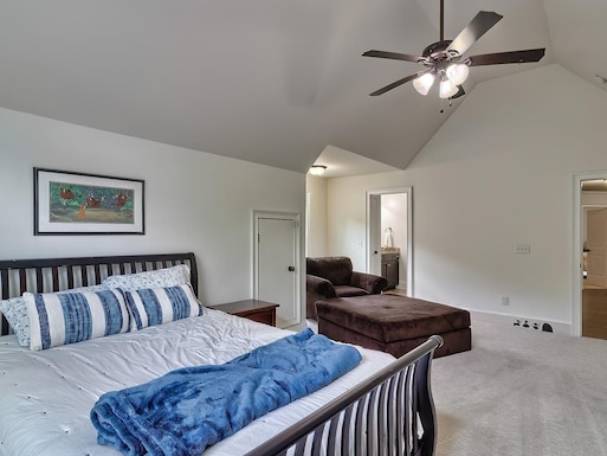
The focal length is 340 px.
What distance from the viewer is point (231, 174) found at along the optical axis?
13.1ft

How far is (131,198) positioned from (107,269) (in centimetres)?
68

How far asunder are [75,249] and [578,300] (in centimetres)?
576

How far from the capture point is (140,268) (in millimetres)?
3111

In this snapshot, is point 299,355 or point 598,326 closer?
point 299,355

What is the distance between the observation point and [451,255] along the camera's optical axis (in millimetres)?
5521

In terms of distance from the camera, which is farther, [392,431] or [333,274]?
[333,274]

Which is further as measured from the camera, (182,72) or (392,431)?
(182,72)

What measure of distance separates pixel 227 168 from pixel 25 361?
8.65 feet

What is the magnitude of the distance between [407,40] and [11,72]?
3.41 metres

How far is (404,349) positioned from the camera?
3.48m

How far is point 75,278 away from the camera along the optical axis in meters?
2.71

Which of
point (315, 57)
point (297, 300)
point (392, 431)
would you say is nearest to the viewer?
point (392, 431)

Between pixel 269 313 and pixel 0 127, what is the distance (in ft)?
8.99

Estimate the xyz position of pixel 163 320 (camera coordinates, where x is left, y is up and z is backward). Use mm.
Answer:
(1074, -714, -2583)

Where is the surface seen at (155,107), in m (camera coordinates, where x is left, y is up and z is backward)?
(1.29, 1.05, -2.97)

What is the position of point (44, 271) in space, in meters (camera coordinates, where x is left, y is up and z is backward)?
(1.98, -0.34, -2.57)

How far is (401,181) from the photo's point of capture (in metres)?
6.13

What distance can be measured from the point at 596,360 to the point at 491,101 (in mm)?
3668

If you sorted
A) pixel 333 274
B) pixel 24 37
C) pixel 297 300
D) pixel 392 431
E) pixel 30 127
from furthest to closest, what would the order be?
1. pixel 333 274
2. pixel 297 300
3. pixel 30 127
4. pixel 24 37
5. pixel 392 431

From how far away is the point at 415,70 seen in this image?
3991 mm

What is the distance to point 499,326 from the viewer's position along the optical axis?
15.7 feet

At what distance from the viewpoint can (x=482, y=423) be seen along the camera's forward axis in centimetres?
238
